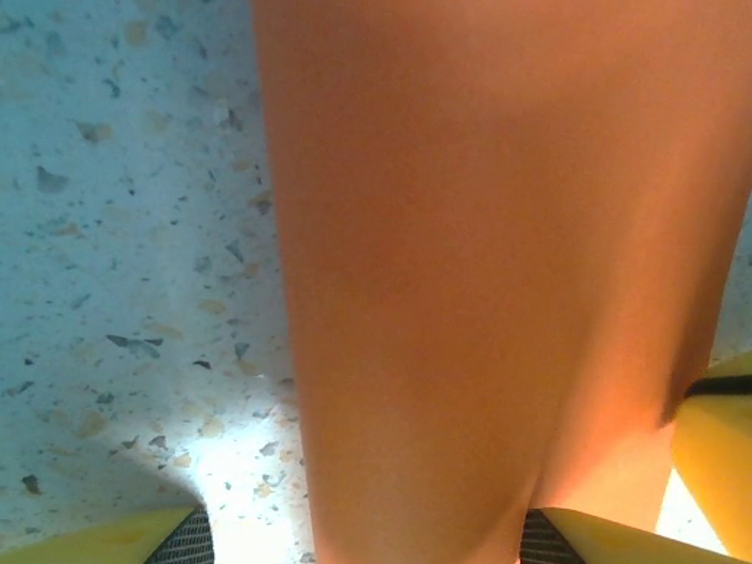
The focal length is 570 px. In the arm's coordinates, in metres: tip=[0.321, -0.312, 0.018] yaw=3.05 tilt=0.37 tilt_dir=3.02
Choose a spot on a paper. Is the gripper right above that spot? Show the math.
Paper: at (503, 264)
Going straight down, the gripper lands at: (361, 524)
Gap right in the picture ≈ 0.022 m
Gap up in the picture ≈ 0.043 m
Picture right, in the arm's axes = (cos(yaw), sin(yaw)) = (cos(3.05), sin(3.05)) = (-0.996, 0.091)
Picture up, in the arm's axes = (-sin(yaw), cos(yaw)) = (-0.091, -0.996)
Move = gap right × picture right + gap up × picture up = 0.022 × (-0.996, 0.091) + 0.043 × (-0.091, -0.996) = (-0.026, -0.041) m
New position = tip + move = (0.321, -0.312) + (-0.026, -0.041) = (0.295, -0.353) m
Distance to move = √((-0.026)² + (-0.041)²) = 0.049 m
Lined up (within 0.02 m)? 0.049 ≥ 0.02, so no
